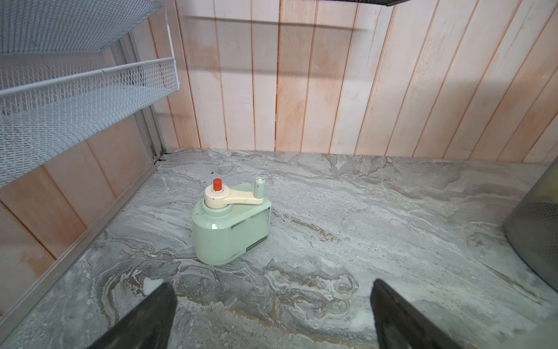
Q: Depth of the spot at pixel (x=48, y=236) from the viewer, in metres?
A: 0.265 metres
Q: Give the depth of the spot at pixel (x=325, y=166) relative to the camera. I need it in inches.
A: 16.4 inches
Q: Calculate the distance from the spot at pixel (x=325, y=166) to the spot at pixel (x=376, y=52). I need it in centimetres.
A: 23.1 centimetres
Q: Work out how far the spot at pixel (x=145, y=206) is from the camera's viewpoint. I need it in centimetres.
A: 30.7 centimetres
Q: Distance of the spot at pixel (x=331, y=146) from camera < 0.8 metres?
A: Yes
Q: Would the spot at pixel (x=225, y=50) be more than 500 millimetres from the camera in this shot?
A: No
